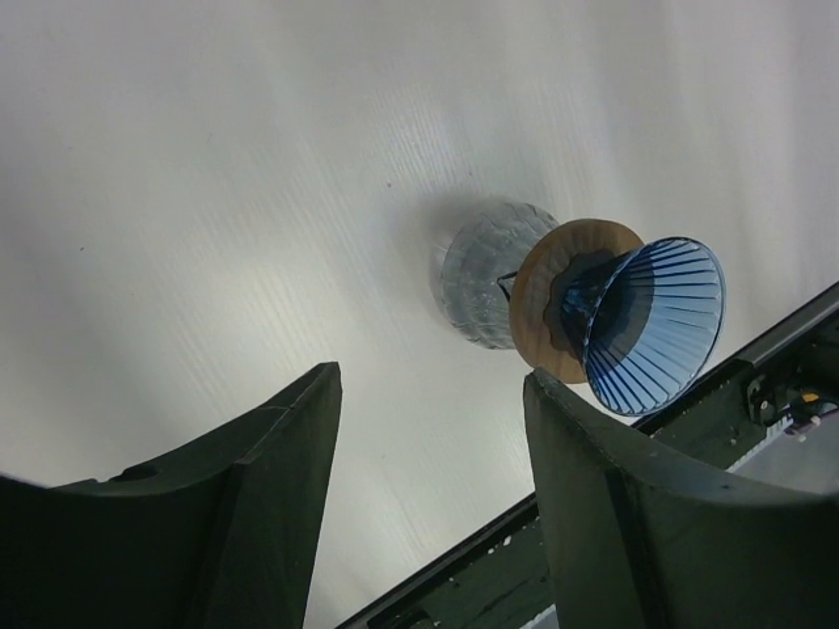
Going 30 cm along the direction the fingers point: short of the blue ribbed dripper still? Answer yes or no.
No.
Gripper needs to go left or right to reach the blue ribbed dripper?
right
